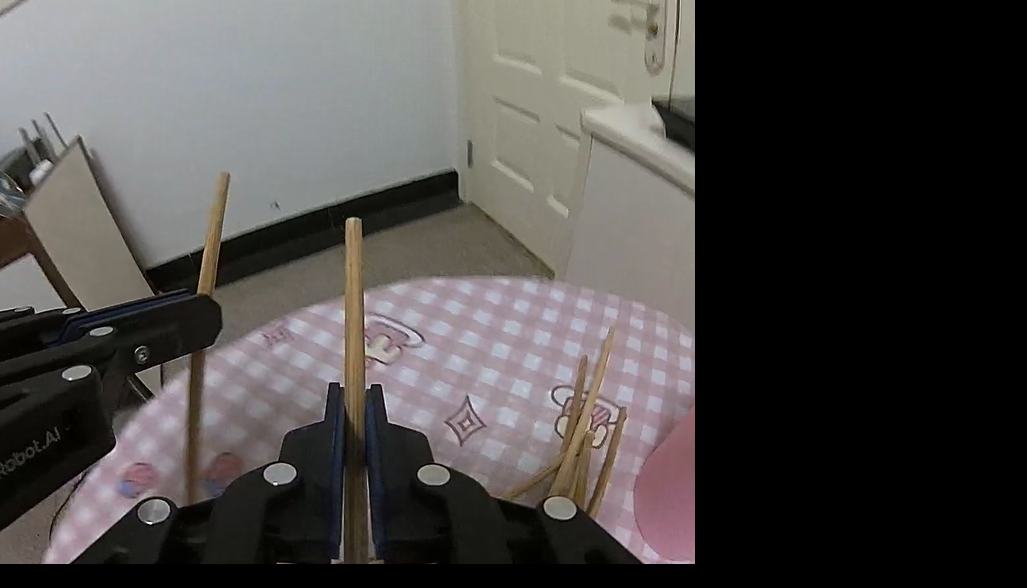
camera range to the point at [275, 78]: 125cm
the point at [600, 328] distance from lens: 26cm
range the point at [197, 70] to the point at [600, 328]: 133cm
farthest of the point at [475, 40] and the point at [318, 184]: the point at [318, 184]
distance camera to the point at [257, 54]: 118cm
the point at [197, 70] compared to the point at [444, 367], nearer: the point at [444, 367]
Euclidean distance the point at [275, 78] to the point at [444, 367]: 128cm
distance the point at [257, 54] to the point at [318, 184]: 57cm
